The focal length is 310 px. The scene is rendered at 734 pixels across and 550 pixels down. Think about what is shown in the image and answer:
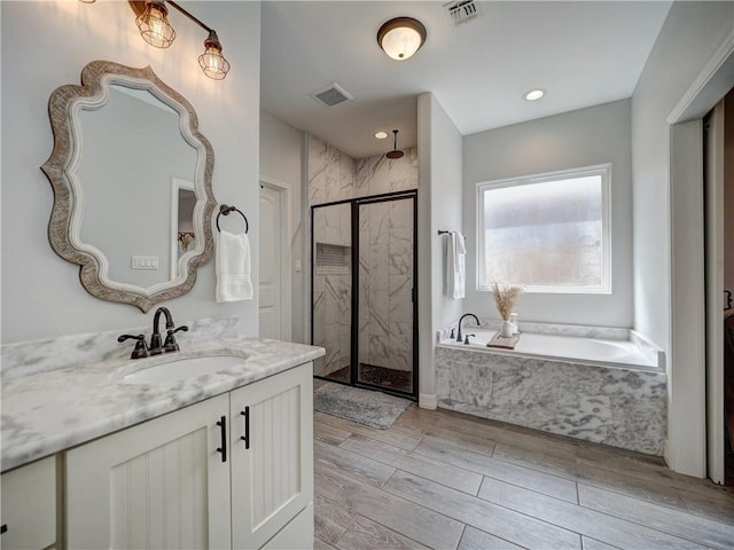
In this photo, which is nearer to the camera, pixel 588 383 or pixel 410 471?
pixel 410 471

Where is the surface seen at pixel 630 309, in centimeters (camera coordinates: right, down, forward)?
(246, 33, 286)

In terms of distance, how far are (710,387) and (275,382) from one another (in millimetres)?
2407

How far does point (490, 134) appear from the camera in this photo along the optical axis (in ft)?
11.4

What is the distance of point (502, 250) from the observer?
3.46 metres

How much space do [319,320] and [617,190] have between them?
329 cm

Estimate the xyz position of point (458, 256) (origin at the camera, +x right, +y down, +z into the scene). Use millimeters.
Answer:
(904, -188, 3033)

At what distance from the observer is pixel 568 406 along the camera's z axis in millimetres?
2256

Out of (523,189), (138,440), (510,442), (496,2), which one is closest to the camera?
(138,440)

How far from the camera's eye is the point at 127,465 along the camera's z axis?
2.47ft

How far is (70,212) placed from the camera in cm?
109

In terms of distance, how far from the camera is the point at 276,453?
1.15m

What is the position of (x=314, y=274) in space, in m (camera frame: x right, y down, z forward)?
(-0.60, -0.01, 3.53)

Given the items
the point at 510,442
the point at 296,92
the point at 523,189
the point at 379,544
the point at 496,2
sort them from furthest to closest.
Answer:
the point at 523,189, the point at 296,92, the point at 510,442, the point at 496,2, the point at 379,544

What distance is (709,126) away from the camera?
1.74 m

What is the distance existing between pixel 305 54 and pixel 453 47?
3.54ft

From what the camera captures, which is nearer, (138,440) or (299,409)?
(138,440)

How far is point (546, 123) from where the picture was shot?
3.19 metres

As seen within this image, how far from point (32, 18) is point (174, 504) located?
161cm

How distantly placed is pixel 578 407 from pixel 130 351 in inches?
109

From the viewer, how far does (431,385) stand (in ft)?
8.98

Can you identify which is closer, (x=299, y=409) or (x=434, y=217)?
(x=299, y=409)

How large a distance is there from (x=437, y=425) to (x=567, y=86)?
3.08 meters
